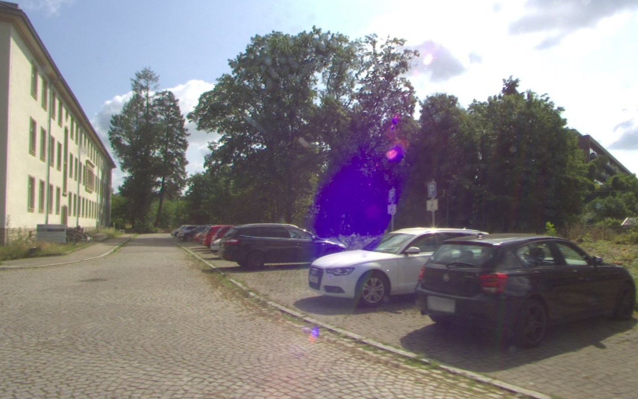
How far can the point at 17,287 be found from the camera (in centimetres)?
1061

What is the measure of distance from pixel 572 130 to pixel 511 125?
6432 millimetres

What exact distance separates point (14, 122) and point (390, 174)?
42137 millimetres

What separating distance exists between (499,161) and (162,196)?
58736 millimetres

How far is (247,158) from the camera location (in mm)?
48719

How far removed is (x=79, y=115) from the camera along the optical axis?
4586 cm

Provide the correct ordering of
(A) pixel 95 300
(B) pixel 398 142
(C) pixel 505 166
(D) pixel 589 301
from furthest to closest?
1. (B) pixel 398 142
2. (C) pixel 505 166
3. (A) pixel 95 300
4. (D) pixel 589 301

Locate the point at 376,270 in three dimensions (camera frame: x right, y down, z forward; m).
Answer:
(1.19, 1.39, 8.73)

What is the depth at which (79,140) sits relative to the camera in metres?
47.0

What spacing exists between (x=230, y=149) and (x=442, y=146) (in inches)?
1128

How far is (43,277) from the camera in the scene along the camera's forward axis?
493 inches

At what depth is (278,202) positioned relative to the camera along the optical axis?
53.0m

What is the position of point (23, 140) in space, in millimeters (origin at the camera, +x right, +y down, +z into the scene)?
(-17215, -3272, 26944)

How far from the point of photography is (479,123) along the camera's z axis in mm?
46669

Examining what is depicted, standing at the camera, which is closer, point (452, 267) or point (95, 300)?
point (452, 267)

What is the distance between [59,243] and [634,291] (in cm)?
2822

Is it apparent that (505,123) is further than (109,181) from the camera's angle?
No

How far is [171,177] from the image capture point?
80.9 meters

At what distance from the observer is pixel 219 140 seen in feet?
197

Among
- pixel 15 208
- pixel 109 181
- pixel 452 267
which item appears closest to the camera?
pixel 452 267

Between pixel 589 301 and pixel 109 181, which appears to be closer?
pixel 589 301

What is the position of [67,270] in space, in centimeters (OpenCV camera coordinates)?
(-790, 217, 1429)

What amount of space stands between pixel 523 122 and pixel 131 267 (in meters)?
40.4
